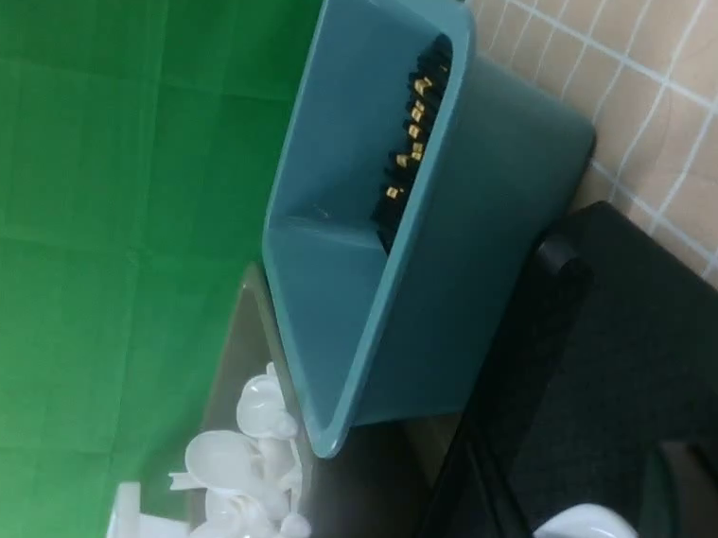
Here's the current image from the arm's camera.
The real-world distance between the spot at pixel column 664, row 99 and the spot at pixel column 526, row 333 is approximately 12.7 cm.
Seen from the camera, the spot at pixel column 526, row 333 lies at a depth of 41.4 cm.
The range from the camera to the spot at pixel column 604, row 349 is 35.9 cm.
